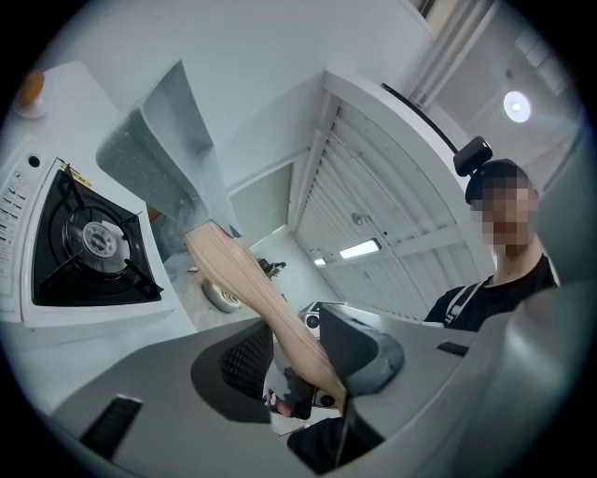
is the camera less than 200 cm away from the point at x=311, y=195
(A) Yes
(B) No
B

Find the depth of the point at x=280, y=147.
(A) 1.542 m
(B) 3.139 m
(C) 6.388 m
A

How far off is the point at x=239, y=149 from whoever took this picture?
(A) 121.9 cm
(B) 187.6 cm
A

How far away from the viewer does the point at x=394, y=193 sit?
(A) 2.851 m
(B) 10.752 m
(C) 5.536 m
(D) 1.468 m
D

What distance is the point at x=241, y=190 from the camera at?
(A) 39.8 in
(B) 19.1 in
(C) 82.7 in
C

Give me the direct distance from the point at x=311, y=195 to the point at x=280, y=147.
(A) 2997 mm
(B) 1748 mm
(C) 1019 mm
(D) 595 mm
B

